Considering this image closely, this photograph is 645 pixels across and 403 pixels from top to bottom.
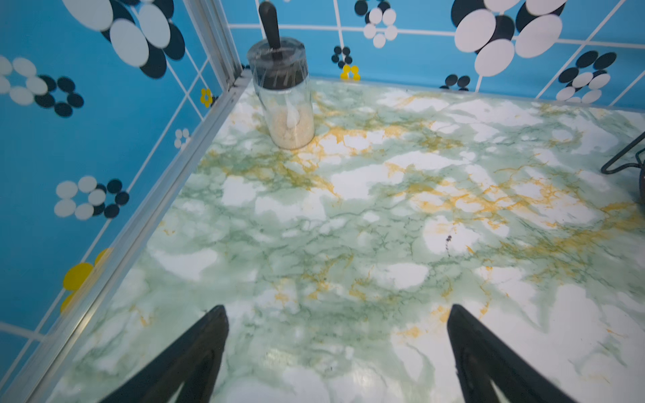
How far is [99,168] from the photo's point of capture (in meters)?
0.26

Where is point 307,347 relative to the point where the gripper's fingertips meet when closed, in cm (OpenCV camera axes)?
(-2.4, 7.7, 9.7)

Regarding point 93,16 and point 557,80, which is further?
point 557,80

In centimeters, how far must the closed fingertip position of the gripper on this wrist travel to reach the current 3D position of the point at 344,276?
13.2

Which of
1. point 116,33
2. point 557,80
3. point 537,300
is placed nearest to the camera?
point 537,300

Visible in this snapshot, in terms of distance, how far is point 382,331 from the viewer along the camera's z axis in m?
0.20

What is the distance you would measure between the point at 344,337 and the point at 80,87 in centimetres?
35.4

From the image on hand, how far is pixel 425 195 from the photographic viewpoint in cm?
27.2

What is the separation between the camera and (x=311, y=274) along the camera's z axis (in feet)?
0.73

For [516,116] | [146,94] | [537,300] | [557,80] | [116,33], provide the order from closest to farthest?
[537,300] → [116,33] → [146,94] → [516,116] → [557,80]

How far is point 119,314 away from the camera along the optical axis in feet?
0.67

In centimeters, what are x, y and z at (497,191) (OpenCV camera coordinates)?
(19.5, 0.5, 27.4)

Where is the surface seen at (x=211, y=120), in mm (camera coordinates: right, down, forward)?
(-200, -99, 358)

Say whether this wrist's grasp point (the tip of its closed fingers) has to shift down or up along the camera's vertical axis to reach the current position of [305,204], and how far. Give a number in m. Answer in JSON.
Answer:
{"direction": "up", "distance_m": 0.032}

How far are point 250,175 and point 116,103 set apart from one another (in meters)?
0.17

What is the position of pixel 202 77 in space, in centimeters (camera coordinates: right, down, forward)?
(-23.7, -18.2, 39.7)

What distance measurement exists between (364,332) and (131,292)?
0.22 m

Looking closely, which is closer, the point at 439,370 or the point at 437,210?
the point at 439,370

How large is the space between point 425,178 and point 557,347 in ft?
0.60

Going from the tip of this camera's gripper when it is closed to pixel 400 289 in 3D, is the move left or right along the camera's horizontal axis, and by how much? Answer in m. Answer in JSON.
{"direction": "right", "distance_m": 0.062}

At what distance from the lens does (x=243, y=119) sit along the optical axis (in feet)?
1.14

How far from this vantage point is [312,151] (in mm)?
310

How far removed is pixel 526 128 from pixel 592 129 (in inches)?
3.85

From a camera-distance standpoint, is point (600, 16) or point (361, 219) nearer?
point (361, 219)

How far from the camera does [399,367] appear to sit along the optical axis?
0.602 feet

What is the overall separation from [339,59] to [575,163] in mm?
381

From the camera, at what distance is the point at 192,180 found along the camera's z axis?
28.5 cm
